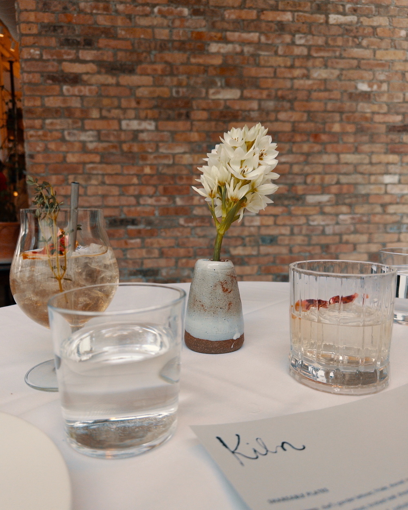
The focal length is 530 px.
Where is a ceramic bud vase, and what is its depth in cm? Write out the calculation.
Pixel: (213, 309)
Edge pixels: (213, 261), (214, 353)
Span in the image = √((214 - 213)² + (353 - 261)²) = 92 px
Actual span ≈ 8.8 cm
Distance = focal length · actual span / span in the image = 530 · 8.8 / 92 = 50.7 cm
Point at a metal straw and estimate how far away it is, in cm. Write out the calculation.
Pixel: (73, 216)
Edge pixels: (71, 252), (75, 182)
Span in the image = √((75 - 71)² + (252 - 182)²) = 70 px
Actual span ≈ 6.0 cm
Distance = focal length · actual span / span in the image = 530 · 6.0 / 70 = 45.4 cm
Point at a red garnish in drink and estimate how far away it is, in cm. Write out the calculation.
Pixel: (324, 303)
Edge pixels: (295, 307), (357, 296)
Span in the image = √((357 - 295)² + (307 - 296)²) = 63 px
Actual span ≈ 5.1 cm
Distance = focal length · actual span / span in the image = 530 · 5.1 / 63 = 42.9 cm
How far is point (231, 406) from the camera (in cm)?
40.6
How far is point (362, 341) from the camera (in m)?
0.420
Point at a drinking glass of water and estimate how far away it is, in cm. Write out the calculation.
Pixel: (118, 365)
Edge pixels: (114, 457), (120, 284)
Span in the image = √((120 - 114)² + (457 - 284)²) = 173 px
Actual span ≈ 11.3 cm
Distance = focal length · actual span / span in the image = 530 · 11.3 / 173 = 34.6 cm
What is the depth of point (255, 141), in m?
0.496
